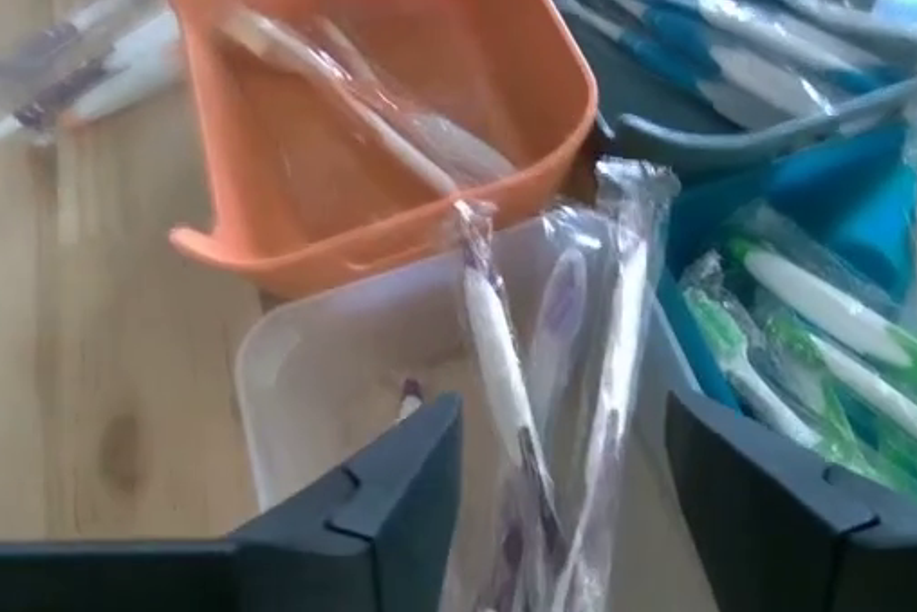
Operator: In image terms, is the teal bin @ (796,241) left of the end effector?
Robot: no
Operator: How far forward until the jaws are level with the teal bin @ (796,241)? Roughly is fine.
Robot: Something like 11 cm.
